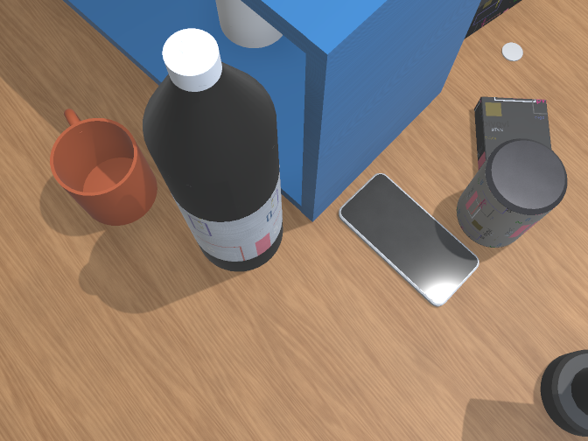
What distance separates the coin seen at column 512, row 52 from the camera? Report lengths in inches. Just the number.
27.1
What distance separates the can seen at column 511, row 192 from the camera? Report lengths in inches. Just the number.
20.3
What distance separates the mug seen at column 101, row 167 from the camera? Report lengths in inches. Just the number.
25.2
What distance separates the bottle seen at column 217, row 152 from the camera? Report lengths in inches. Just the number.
14.6
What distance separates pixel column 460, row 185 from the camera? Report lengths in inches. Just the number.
25.1
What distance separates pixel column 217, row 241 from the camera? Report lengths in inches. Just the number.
20.0
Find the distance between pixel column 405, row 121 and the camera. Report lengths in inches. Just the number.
24.9
